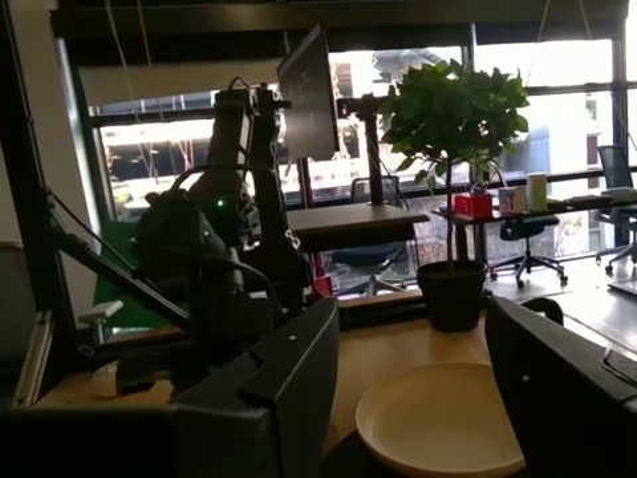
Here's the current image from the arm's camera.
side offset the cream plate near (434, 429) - Right by 2 inches.
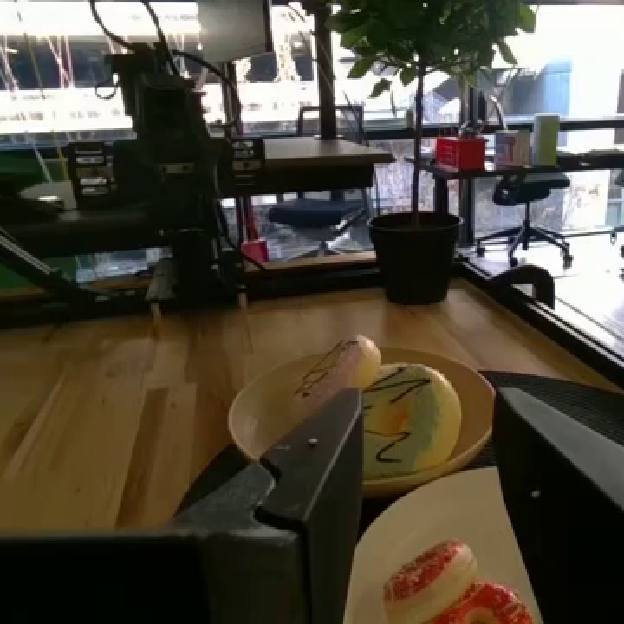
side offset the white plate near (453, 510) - Right by 1 inch.
